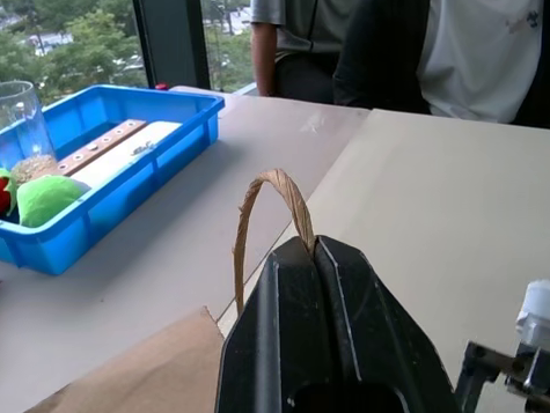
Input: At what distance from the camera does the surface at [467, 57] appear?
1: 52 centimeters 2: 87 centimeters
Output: 2
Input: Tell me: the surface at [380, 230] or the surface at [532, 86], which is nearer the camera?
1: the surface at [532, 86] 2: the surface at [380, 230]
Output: 2
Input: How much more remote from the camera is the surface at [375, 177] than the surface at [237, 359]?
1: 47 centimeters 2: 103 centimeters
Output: 1
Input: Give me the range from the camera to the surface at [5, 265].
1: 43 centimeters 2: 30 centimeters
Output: 1
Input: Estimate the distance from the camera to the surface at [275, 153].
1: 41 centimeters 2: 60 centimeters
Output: 2
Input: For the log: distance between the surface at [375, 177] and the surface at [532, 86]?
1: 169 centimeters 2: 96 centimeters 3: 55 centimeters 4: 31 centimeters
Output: 3
